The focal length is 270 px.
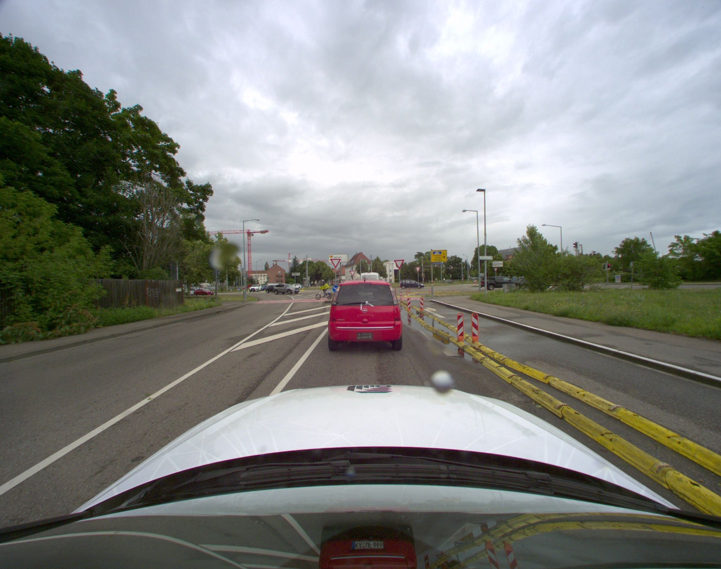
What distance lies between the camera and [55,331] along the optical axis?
8.69m

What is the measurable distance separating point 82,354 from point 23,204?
29.1 ft

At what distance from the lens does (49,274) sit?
970 centimetres

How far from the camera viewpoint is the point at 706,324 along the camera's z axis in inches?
243

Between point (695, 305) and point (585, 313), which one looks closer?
point (585, 313)

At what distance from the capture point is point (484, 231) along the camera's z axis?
20.0 m

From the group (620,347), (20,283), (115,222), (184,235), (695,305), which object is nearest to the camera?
(620,347)

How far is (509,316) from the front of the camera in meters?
10.6

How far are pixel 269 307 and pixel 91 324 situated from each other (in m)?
9.67

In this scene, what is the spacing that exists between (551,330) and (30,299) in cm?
1647

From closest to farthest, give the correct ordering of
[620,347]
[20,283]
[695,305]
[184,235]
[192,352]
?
[620,347]
[192,352]
[20,283]
[695,305]
[184,235]

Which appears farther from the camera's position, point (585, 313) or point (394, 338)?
point (585, 313)

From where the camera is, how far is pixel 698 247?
44070 mm

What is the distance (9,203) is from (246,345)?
39.8ft

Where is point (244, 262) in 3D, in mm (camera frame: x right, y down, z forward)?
(-14935, -2411, 33147)

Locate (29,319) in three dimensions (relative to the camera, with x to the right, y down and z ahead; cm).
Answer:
(-1098, 117, 883)

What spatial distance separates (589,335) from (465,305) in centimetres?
896

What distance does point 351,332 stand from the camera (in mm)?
5566

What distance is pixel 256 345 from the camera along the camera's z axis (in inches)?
270

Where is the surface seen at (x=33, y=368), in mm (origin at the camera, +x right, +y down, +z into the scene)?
(-6881, 1756, 5591)

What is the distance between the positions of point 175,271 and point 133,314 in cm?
590

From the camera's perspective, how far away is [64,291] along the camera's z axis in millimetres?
9551

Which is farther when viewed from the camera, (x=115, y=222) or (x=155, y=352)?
(x=115, y=222)
